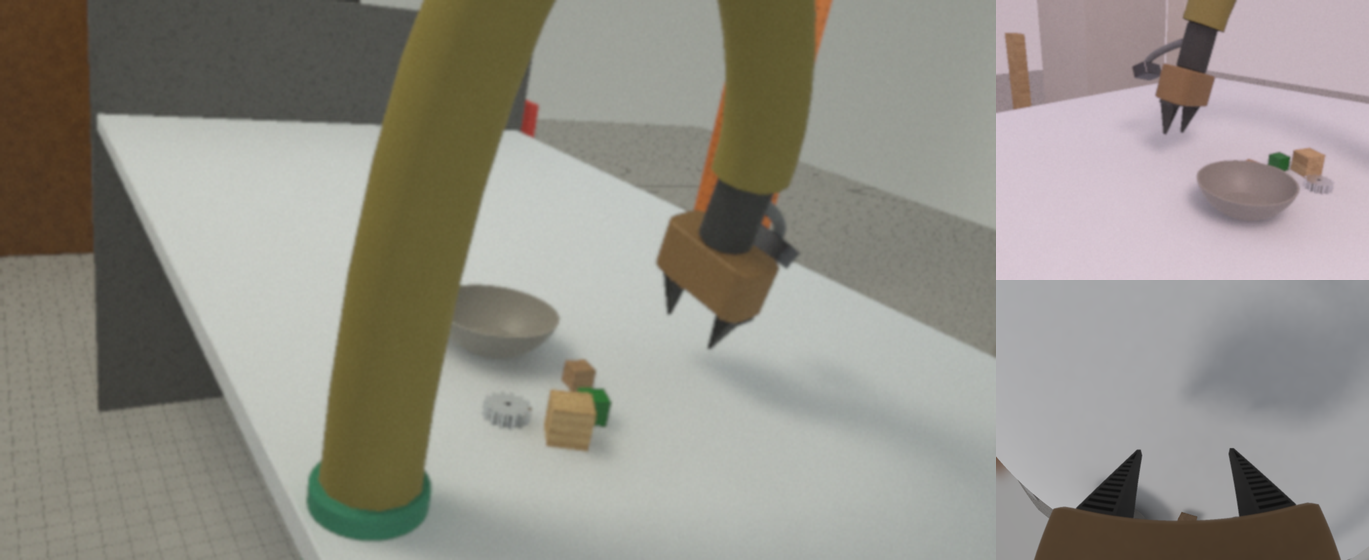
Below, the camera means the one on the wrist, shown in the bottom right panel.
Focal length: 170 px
> please estimate depth for pixel [1242, 340]
A rough figure will do.
About 11 cm.
> Give an estimate of the distance between pixel [1102, 327] and pixel [1047, 310]. A rough figure will do.
About 10 cm.
> Give the depth of pixel [1047, 310] relative to the camera. A rough figure will do.
About 12 cm.
> Let me check the distance from pixel [1240, 421] to pixel [1325, 402]. A rough figure will do.
About 8 cm.
